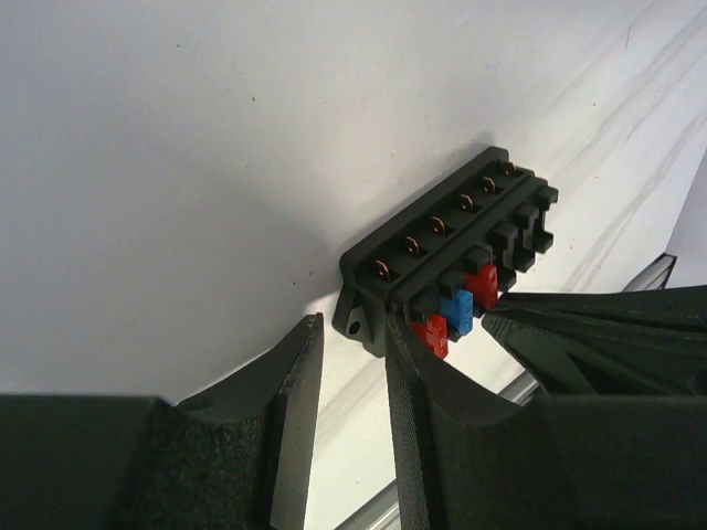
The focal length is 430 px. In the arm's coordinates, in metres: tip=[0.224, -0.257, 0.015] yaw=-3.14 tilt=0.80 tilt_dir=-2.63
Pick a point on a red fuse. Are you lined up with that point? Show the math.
Red fuse: at (482, 286)
Where the gripper would land, going straight down: (337, 318)
Gap right in the image ≈ 0.037 m
Gap up in the image ≈ 0.012 m
Image right, in the arm's axes = (cos(yaw), sin(yaw)) = (cos(-3.14), sin(-3.14)) = (-1.000, -0.002)
Image up, in the arm's axes = (-sin(yaw), cos(yaw)) = (0.002, -1.000)
Move = gap right × image right + gap up × image up = 0.037 × (-1.000, -0.002) + 0.012 × (0.002, -1.000) = (-0.037, -0.012) m
New position = tip + move = (0.224, -0.257) + (-0.037, -0.012) = (0.187, -0.269) m
Distance to move = √((-0.037)² + (-0.012)²) = 0.039 m
Lined up (within 0.02 m)? 0.039 ≥ 0.02, so no
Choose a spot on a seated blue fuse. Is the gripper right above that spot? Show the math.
Seated blue fuse: at (457, 309)
Where the gripper would land, going straight down: (337, 318)
Gap right in the image ≈ 0.022 m
Gap up in the image ≈ 0.011 m
Image right, in the arm's axes = (cos(yaw), sin(yaw)) = (cos(-3.14), sin(-3.14)) = (-1.000, -0.002)
Image up, in the arm's axes = (-sin(yaw), cos(yaw)) = (0.002, -1.000)
Move = gap right × image right + gap up × image up = 0.022 × (-1.000, -0.002) + 0.011 × (0.002, -1.000) = (-0.022, -0.011) m
New position = tip + move = (0.224, -0.257) + (-0.022, -0.011) = (0.202, -0.268) m
Distance to move = √((-0.022)² + (-0.011)²) = 0.025 m
Lined up (within 0.02 m)? 0.025 ≥ 0.02, so no
